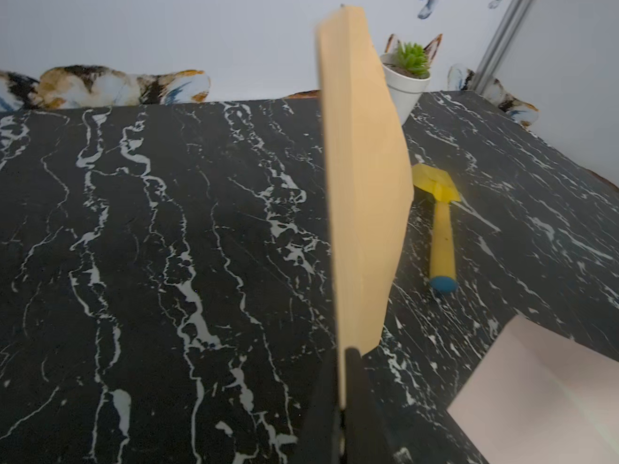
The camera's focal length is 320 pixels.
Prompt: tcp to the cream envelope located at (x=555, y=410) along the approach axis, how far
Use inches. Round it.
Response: 4

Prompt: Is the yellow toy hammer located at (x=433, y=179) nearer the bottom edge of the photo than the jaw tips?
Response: no

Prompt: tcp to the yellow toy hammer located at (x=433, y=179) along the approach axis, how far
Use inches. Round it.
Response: 12

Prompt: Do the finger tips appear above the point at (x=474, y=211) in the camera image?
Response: no

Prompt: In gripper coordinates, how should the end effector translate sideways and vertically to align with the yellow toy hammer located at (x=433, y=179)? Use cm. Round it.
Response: right 11, then down 8

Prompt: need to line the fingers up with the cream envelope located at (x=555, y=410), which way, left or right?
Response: right

